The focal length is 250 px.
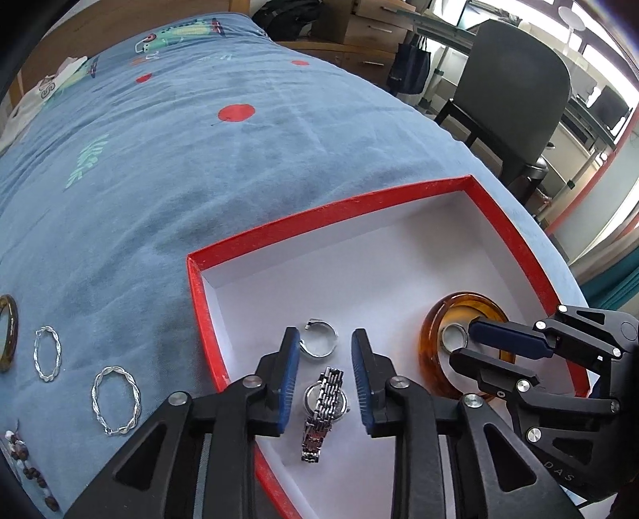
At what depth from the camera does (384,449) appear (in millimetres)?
102

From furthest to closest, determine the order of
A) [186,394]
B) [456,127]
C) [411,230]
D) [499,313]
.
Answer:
[456,127], [411,230], [499,313], [186,394]

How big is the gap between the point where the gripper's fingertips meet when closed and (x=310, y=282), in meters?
0.032

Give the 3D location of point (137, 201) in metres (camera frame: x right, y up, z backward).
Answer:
(-0.147, 0.056, -0.146)

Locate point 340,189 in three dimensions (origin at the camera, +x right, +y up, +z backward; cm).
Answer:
(1.2, 6.2, -17.7)

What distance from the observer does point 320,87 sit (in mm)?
297

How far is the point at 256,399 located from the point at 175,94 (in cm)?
40.9

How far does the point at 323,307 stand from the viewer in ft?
0.448

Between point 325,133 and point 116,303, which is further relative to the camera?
point 325,133

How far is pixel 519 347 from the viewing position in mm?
106

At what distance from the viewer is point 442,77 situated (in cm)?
109.0

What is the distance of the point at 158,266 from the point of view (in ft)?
0.415

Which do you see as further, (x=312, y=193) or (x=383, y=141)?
(x=383, y=141)

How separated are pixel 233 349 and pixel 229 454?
74mm

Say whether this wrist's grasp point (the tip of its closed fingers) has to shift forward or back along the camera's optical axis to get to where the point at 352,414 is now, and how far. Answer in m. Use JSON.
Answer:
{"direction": "back", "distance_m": 0.020}

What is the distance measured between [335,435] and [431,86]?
1840 mm

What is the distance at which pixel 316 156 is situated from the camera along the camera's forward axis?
7.55 inches

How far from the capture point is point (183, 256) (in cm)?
13.3

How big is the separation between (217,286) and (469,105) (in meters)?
0.997

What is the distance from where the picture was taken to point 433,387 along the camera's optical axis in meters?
0.120

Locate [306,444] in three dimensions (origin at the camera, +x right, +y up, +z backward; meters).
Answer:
(-0.008, -0.081, -0.094)

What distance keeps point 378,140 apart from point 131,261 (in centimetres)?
24.2

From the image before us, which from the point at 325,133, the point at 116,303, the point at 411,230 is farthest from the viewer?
the point at 325,133

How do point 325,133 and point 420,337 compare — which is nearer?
point 420,337

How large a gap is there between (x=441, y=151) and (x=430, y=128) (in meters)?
0.078

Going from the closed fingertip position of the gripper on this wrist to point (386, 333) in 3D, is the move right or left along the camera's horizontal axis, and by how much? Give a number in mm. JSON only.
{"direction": "right", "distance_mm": 36}

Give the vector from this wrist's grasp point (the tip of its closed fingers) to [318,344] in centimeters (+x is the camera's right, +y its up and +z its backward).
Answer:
(-0.3, -0.4, 0.4)
